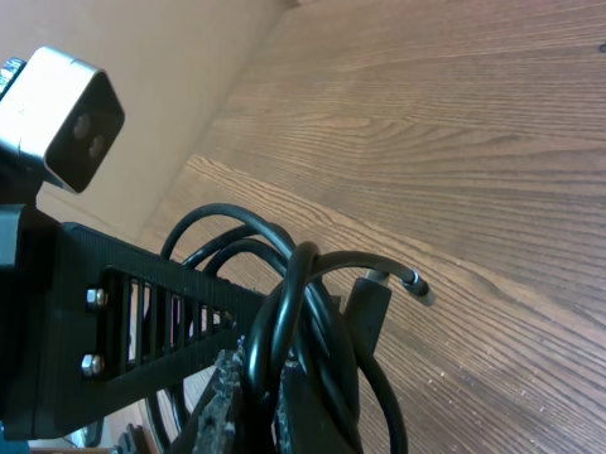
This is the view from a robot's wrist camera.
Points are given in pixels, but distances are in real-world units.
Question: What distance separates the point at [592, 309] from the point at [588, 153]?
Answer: Approximately 12.0 centimeters

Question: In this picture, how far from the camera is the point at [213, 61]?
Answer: Approximately 85.9 centimeters

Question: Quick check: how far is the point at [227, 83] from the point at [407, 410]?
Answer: Approximately 77.1 centimeters

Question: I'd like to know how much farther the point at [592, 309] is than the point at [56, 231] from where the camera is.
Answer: Approximately 14.2 centimeters

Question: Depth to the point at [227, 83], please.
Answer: Approximately 88.7 centimeters

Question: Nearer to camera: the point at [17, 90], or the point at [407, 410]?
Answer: The point at [17, 90]

